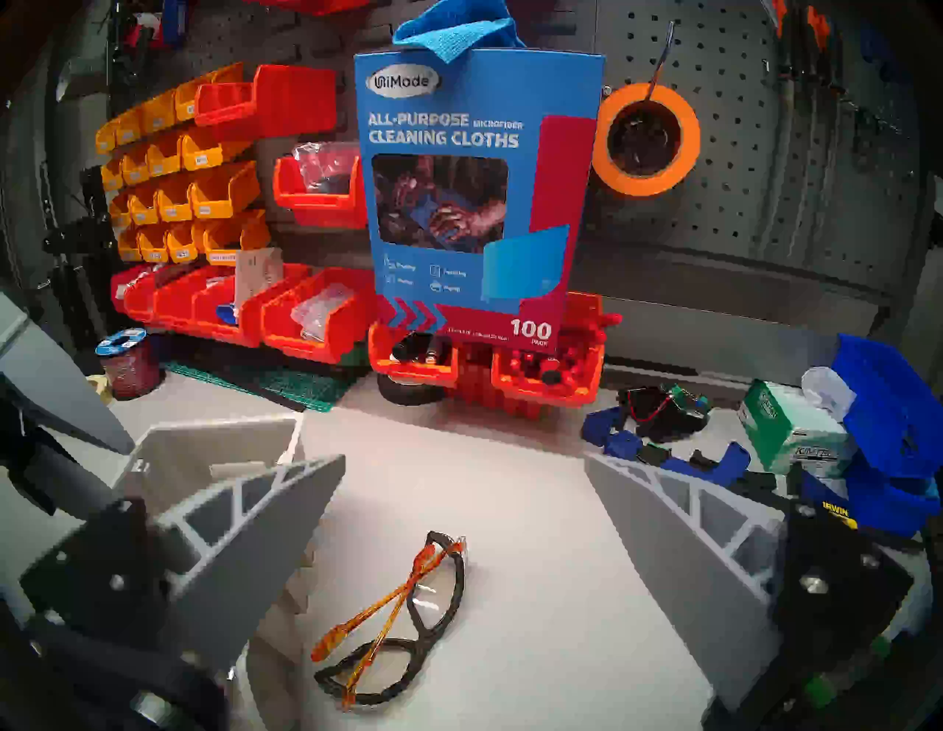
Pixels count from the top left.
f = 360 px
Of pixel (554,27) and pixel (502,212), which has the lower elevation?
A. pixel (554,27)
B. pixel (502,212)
B
